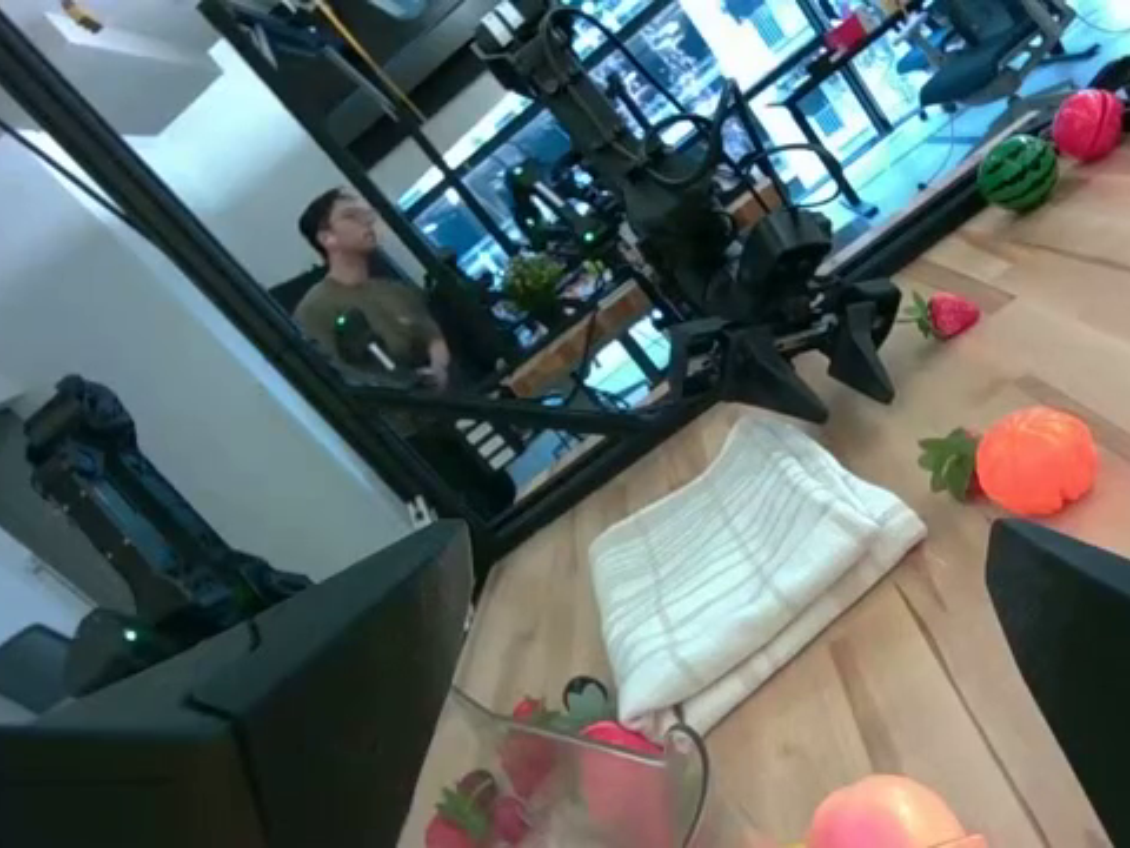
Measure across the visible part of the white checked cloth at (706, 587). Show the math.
Physical span ≈ 17.4 cm
Edges: (612, 670), (842, 468)
Apparent span = √((842 − 612)² + (670 − 468)²) = 306 px
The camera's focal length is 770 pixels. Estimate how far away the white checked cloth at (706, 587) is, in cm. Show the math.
Distance = focal length × physical span ÷ apparent span = 770 × 17.4 ÷ 306 = 43.8 cm
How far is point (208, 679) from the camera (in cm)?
6.2
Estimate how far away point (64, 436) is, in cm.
75.0
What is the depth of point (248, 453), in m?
4.008
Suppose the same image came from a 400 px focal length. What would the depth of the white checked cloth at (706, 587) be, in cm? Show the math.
Distance = focal length × physical span ÷ apparent span = 400 × 17.4 ÷ 306 = 22.7 cm
